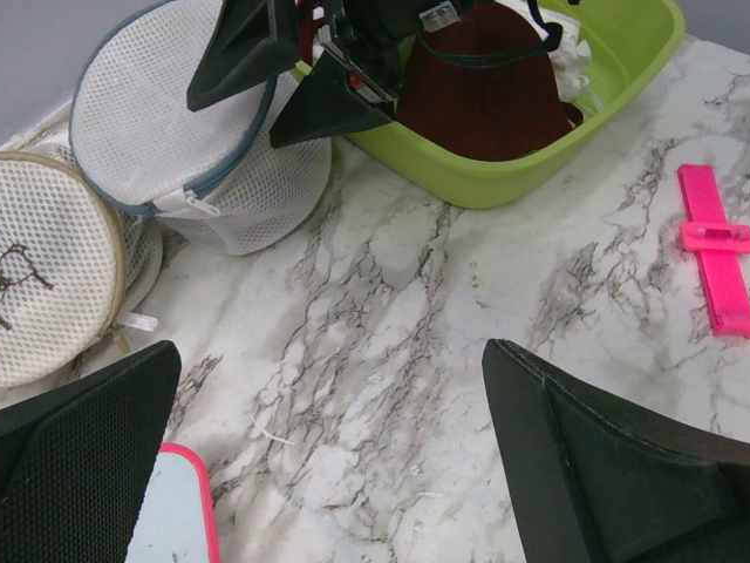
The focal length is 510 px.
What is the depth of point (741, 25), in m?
0.517
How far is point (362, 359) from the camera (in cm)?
37.0
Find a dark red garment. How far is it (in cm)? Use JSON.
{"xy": [488, 106], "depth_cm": 42.4}
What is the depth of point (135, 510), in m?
0.118
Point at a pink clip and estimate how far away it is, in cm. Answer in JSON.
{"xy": [720, 241], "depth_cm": 38.3}
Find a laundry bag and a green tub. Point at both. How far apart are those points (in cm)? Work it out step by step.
Laundry bag: at (170, 112), depth ≈ 35.2 cm
Green tub: at (510, 181), depth ≈ 36.5 cm
Offset across the image ≈ 24.4 cm
Depth offset = 36.5 - 35.2 = 1.3 cm
Straight-line distance = √(offset across the image² + depth offset²) = √(24.4² + 1.3²) = 24.4 cm
